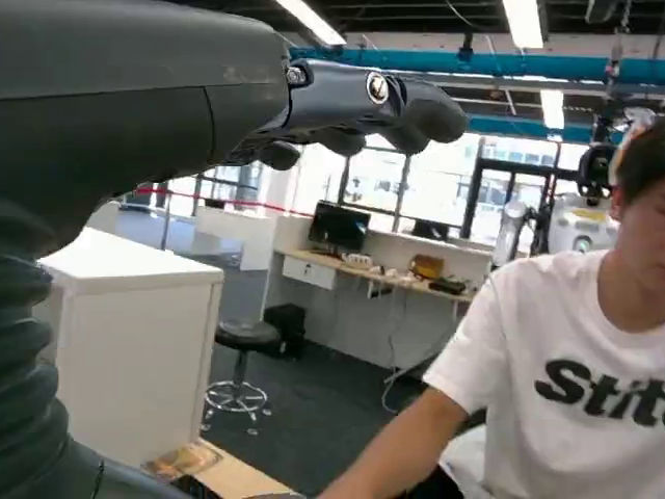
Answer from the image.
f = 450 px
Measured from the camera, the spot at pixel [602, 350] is 55.5 cm away.
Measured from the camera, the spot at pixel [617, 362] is 54.5 cm away.
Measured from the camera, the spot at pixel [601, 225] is 159.6 cm away.
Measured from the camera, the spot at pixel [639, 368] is 53.5 cm away.
